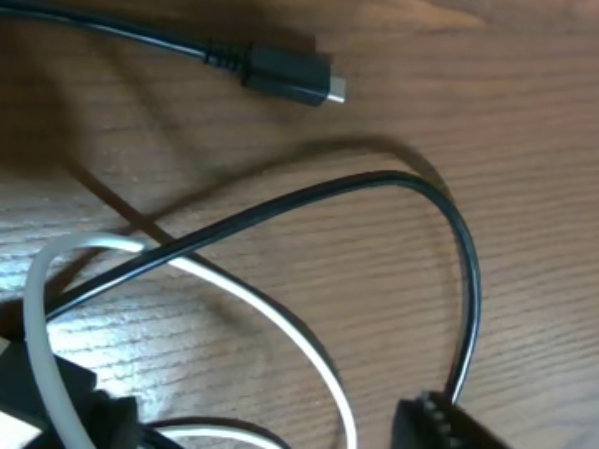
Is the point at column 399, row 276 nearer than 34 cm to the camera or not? yep
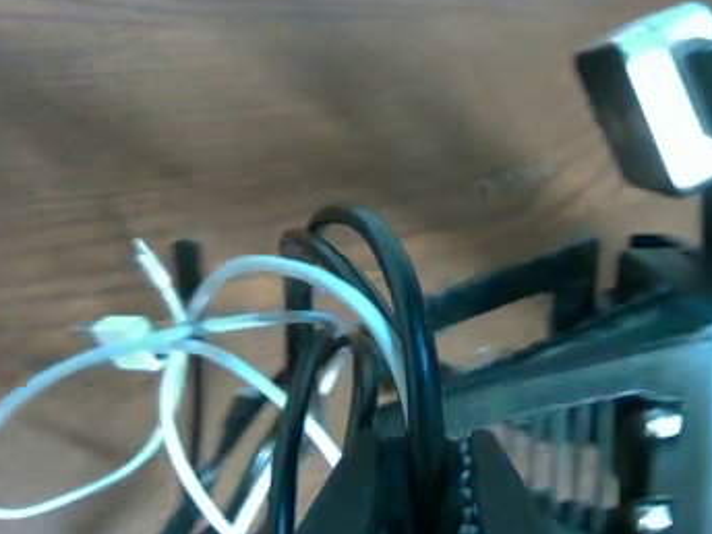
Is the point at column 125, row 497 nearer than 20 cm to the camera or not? nope
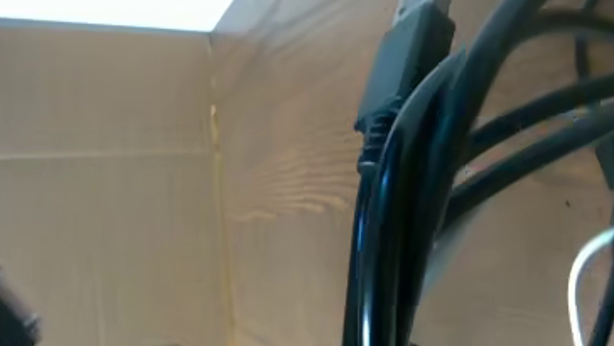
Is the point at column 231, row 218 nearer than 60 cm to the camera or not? nope
